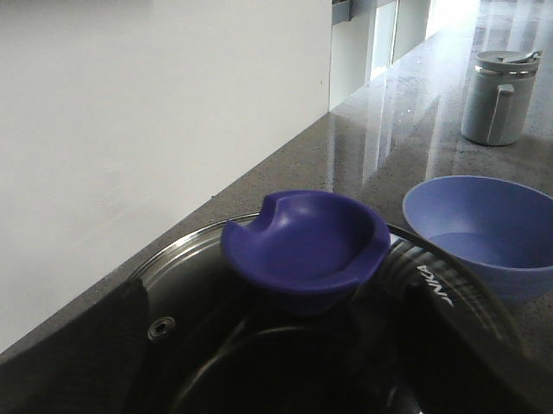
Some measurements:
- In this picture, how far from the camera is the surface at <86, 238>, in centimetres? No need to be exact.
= 39
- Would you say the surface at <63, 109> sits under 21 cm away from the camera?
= nope
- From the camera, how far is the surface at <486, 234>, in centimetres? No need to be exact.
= 45
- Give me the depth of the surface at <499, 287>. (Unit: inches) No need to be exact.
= 13
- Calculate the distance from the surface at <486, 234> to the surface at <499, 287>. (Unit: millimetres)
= 121
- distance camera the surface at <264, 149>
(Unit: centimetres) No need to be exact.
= 64
